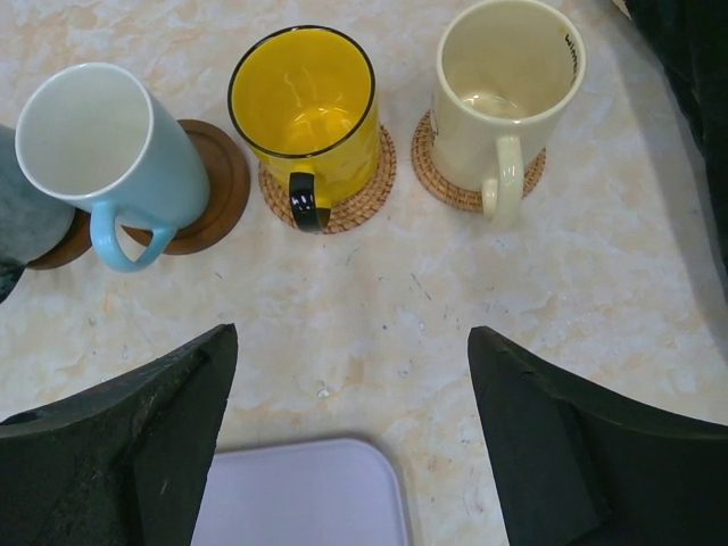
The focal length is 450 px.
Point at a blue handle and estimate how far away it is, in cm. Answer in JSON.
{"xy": [105, 211], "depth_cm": 24.3}
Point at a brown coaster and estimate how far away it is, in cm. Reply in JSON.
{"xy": [225, 165], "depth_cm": 34.6}
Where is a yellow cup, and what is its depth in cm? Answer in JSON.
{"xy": [302, 91], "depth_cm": 31.2}
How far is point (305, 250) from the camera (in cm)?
33.6
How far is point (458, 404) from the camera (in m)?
0.302
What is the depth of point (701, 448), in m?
0.050
